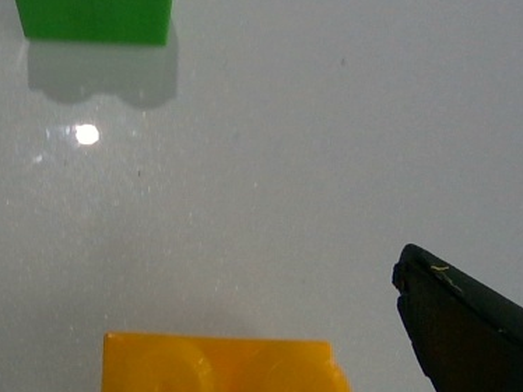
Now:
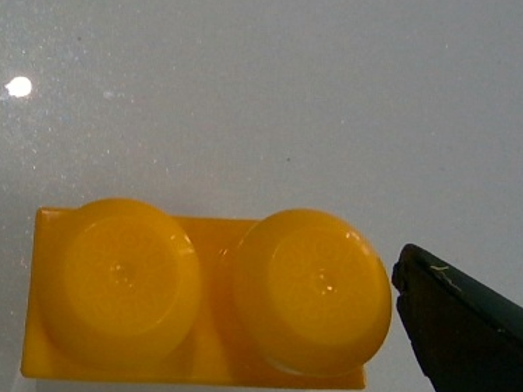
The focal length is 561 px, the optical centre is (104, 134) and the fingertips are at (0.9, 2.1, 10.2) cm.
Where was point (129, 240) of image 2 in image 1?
[168, 367]
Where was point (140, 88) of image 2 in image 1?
[186, 217]
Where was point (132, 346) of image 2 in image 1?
out of view
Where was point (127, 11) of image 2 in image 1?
[179, 150]
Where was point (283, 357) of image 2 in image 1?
out of view
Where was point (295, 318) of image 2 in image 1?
out of view
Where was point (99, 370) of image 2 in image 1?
out of view
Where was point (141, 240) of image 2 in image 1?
[176, 368]
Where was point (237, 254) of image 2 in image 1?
[246, 369]
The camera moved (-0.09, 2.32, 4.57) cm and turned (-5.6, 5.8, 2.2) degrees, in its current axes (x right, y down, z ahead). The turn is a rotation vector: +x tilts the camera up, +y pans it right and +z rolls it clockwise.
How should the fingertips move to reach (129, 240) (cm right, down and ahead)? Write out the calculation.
In image 1: (168, 367)
Lens distortion: small
Corrected for the turn = (168, 367) rotated by (5.6, -5.8, -2.2) degrees = (117, 302)
Shift in y = 302 - 240 = 62 px
Pixels from centre = 302 - 134 = 168 px
Depth = (focal length * move down - pixels from centre * move ahead) / shift = (561 * 2.32 - 168 * 4.57) / 62 = (1301.52 - 767.76) / 62 = 533.76 / 62 = 8.6 cm
Right of the camera = (x - centre x) * depth / focal length = (129 - 104) * 8.6 / 561 = 0.4 cm
Down from the camera = (y - centre y) * depth / focal length = (240 - 134) * 8.6 / 561 = 1.6 cm
From the fingertips = (right, down, depth) - fingertips = (0.4, 1.6, 8.6) - (0.9, 2.1, 10.2) = (-0.5, -0.5, -1.6) cm
If I closed now, would that point be between the fingertips? maybe
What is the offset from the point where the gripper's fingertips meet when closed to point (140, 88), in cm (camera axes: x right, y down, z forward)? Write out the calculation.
In image 1: (186, 217)
Lens distortion: small
Corrected for the turn = (186, 217) rotated by (5.6, -5.8, -2.2) degrees = (130, 159)
Shift in y = 159 - 88 = 71 px
Pixels from centre = 159 - 134 = 25 px
Depth = (focal length * move down - pixels from centre * move ahead) / shift = (561 * 2.32 - 25 * 4.57) / 71 = (1301.52 - 114.25) / 71 = 1187.27 / 71 = 16.7 cm
Right of the camera = (x - centre x) * depth / focal length = (140 - 104) * 16.7 / 561 = 1.1 cm
Down from the camera = (y - centre y) * depth / focal length = (88 - 134) * 16.7 / 561 = -1.4 cm
From the fingertips = (right, down, depth) - fingertips = (1.1, -1.4, 16.7) - (0.9, 2.1, 10.2) = (0.2, -3.5, 6.5) cm
If I closed now, would that point be between the fingertips? no
